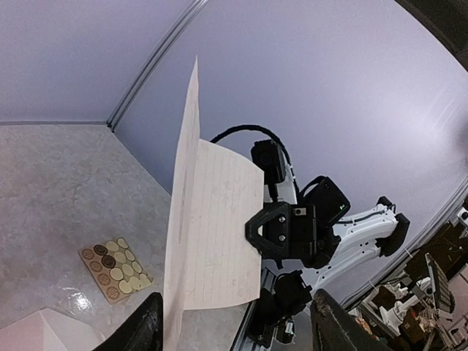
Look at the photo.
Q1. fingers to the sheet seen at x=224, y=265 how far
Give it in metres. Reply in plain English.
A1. The distance from the fingertips to the sheet seen at x=224, y=265 is 0.124 meters.

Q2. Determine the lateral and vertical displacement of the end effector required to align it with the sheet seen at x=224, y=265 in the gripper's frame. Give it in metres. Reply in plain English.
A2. The alignment correction needed for the sheet seen at x=224, y=265 in the gripper frame is 0.009 meters left and 0.077 meters down.

